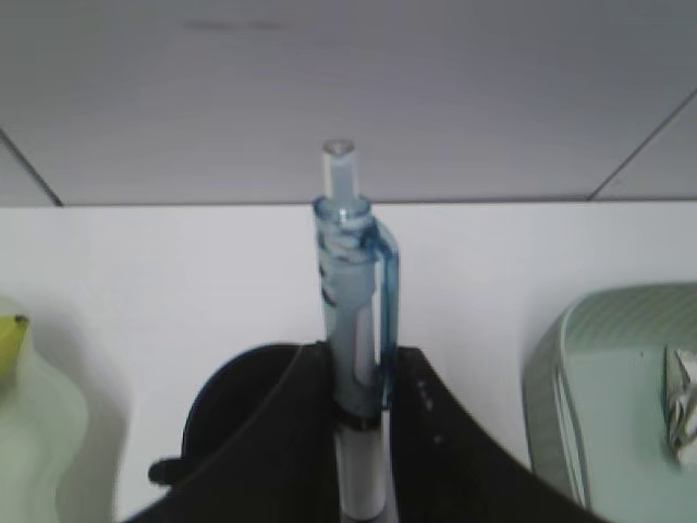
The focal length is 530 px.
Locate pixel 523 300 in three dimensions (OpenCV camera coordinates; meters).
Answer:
(0.122, 0.041, 0.376)

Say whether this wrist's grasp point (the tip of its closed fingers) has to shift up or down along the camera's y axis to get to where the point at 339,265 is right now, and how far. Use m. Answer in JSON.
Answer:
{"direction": "up", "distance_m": 0.031}

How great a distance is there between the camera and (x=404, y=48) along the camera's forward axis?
0.258 metres

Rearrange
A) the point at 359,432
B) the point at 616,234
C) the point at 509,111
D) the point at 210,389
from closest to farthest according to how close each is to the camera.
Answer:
the point at 359,432 → the point at 210,389 → the point at 509,111 → the point at 616,234

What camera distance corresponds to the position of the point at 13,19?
23.1 cm

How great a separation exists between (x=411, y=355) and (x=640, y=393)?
310 mm

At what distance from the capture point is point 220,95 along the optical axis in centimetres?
28.2

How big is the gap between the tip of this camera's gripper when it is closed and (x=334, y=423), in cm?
0.9

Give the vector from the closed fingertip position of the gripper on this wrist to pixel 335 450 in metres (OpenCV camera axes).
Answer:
(-0.006, 0.012, 0.002)

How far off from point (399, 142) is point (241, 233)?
0.132m

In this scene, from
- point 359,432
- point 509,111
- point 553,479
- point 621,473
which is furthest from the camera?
point 621,473

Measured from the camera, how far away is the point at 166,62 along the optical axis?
259 mm

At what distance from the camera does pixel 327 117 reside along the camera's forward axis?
11.95 inches

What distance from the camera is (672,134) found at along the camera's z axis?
33.9 centimetres

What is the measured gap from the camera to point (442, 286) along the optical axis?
0.377 meters

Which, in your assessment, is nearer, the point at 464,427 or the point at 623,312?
the point at 464,427

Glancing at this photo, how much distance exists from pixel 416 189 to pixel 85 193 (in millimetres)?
228

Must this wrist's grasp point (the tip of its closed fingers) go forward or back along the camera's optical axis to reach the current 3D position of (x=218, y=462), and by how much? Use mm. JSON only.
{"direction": "back", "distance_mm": 45}

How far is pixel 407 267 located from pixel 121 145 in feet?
0.662

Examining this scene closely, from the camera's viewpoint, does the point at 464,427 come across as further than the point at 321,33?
No

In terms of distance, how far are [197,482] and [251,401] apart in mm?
184

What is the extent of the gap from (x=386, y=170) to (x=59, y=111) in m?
0.194

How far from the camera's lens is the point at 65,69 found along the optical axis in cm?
25.9

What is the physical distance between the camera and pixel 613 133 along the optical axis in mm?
335

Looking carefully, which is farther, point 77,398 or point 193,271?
point 193,271

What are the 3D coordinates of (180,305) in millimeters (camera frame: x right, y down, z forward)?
(-112, 42, 358)

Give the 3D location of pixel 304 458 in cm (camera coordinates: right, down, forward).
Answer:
(-0.6, 3.1, 7.7)
